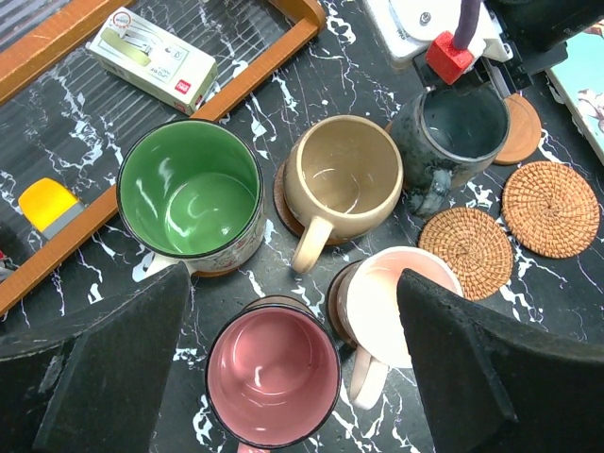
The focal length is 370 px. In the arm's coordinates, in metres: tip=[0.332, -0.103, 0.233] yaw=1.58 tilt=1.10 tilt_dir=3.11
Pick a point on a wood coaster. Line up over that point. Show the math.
Wood coaster: at (523, 141)
Going straight down, the gripper lands at: (275, 298)
Error right in the picture ≈ 0.268 m
Error up in the picture ≈ 0.173 m
Picture right, in the arm's axes = (cos(yaw), sin(yaw)) = (cos(1.58), sin(1.58)) = (-0.009, 1.000)
Picture up, in the arm's axes = (-sin(yaw), cos(yaw)) = (-1.000, -0.009)
Move = error right · picture right + error up · picture up = 0.268 · (-0.009, 1.000) + 0.173 · (-1.000, -0.009) = (-0.175, 0.266) m
Goal = tip + move = (0.332, -0.103) + (-0.175, 0.266) = (0.157, 0.163) m
Distance to move = √((-0.175)² + 0.266²) = 0.318 m
Lined up already (within 0.02 m)? 0.318 ≥ 0.02, so no
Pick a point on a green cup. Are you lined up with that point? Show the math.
Green cup: at (192, 189)
Going straight down, the gripper lands at: (275, 298)
Error right in the picture ≈ -0.084 m
Error up in the picture ≈ 0.101 m
Picture right, in the arm's axes = (cos(yaw), sin(yaw)) = (cos(1.58), sin(1.58)) = (-0.009, 1.000)
Picture up, in the arm's axes = (-sin(yaw), cos(yaw)) = (-1.000, -0.009)
Move = error right · picture right + error up · picture up = -0.084 · (-0.009, 1.000) + 0.101 · (-1.000, -0.009) = (-0.100, -0.085) m
Goal = tip + move = (0.332, -0.103) + (-0.100, -0.085) = (0.232, -0.188) m
Distance to move = √((-0.100)² + (-0.085)²) = 0.131 m
Lined up (within 0.02 m)? 0.131 ≥ 0.02, so no
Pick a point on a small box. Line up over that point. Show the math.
Small box: at (137, 51)
Going straight down, the gripper lands at: (275, 298)
Error right in the picture ≈ -0.142 m
Error up in the picture ≈ 0.233 m
Picture right, in the arm's axes = (cos(yaw), sin(yaw)) = (cos(1.58), sin(1.58)) = (-0.009, 1.000)
Picture up, in the arm's axes = (-sin(yaw), cos(yaw)) = (-1.000, -0.009)
Move = error right · picture right + error up · picture up = -0.142 · (-0.009, 1.000) + 0.233 · (-1.000, -0.009) = (-0.232, -0.144) m
Goal = tip + move = (0.332, -0.103) + (-0.232, -0.144) = (0.100, -0.247) m
Distance to move = √((-0.232)² + (-0.144)²) = 0.273 m
Lined up already (within 0.02 m)? 0.273 ≥ 0.02, so no
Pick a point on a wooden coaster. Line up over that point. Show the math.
Wooden coaster: at (550, 209)
Going straight down, the gripper lands at: (275, 298)
Error right in the picture ≈ 0.290 m
Error up in the picture ≈ 0.095 m
Picture right, in the arm's axes = (cos(yaw), sin(yaw)) = (cos(1.58), sin(1.58)) = (-0.009, 1.000)
Picture up, in the arm's axes = (-sin(yaw), cos(yaw)) = (-1.000, -0.009)
Move = error right · picture right + error up · picture up = 0.290 · (-0.009, 1.000) + 0.095 · (-1.000, -0.009) = (-0.098, 0.289) m
Goal = tip + move = (0.332, -0.103) + (-0.098, 0.289) = (0.234, 0.186) m
Distance to move = √((-0.098)² + 0.289²) = 0.305 m
Lined up already (within 0.02 m)? 0.305 ≥ 0.02, so no
